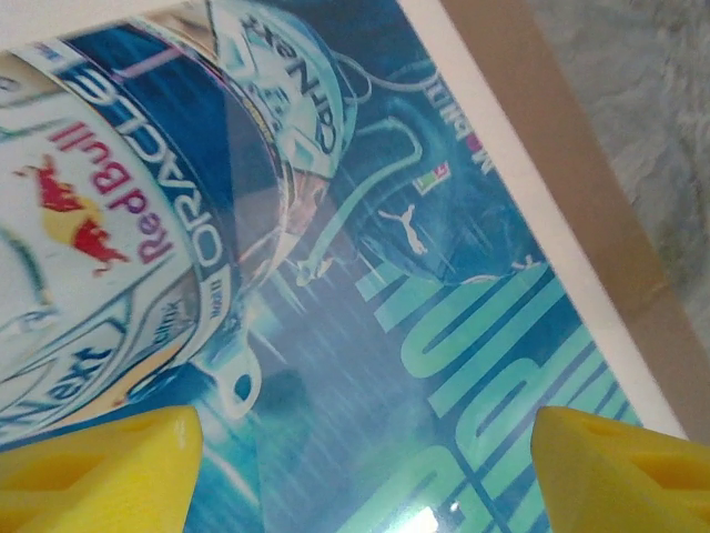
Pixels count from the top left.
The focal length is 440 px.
0.054 m — is the spot at pixel <61, 390> closer than that to the camera? Write 1 for yes and 0 for no.
0

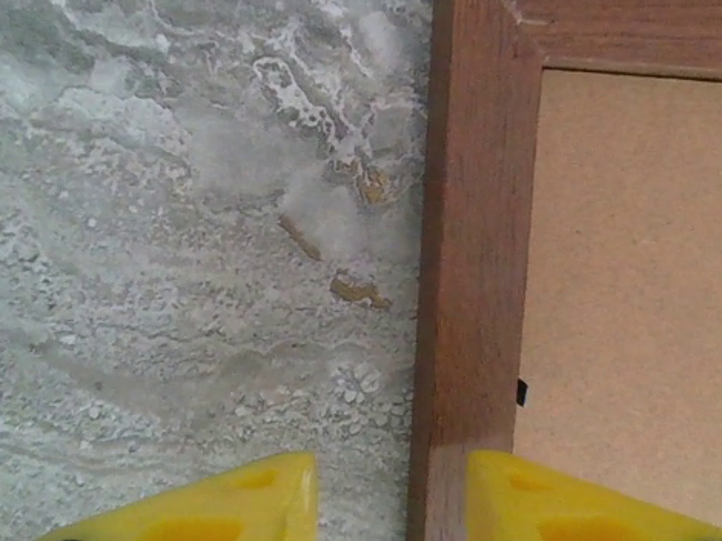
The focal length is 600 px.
0.059 m — is the spot at pixel <145, 375> closer than that to the camera? Write 1 for yes and 0 for no.
0

